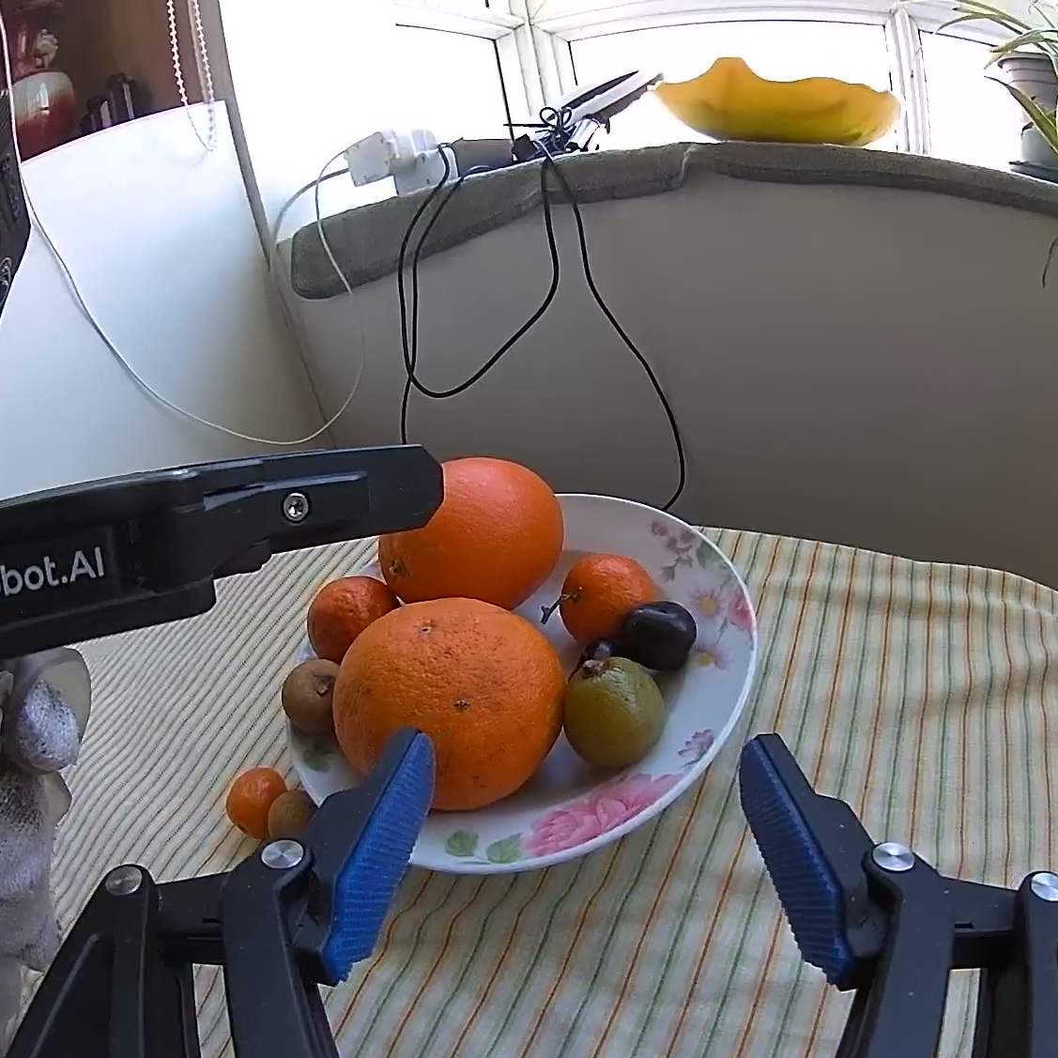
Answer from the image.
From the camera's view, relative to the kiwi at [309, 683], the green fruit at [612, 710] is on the right.
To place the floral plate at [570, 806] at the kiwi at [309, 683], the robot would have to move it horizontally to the left in the image.
